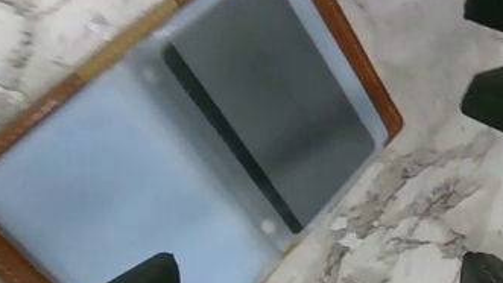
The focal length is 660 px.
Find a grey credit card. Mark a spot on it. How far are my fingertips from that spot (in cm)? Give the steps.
Where the fingertips would meet: at (319, 267), depth ≈ 14.9 cm
Grey credit card: at (243, 58), depth ≈ 23.3 cm
Forward = object depth - fingertip depth = 23.3 - 14.9 = 8.4 cm
Right of the fingertips ≈ -3.1 cm
Down from the fingertips ≈ -6.3 cm
Distance = √(forward² + right² + down²) = √(8.4² + (-3.1)² + (-6.3)²) = 10.9 cm
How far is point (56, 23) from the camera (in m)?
0.204
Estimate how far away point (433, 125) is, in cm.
31.4
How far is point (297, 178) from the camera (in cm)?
25.3
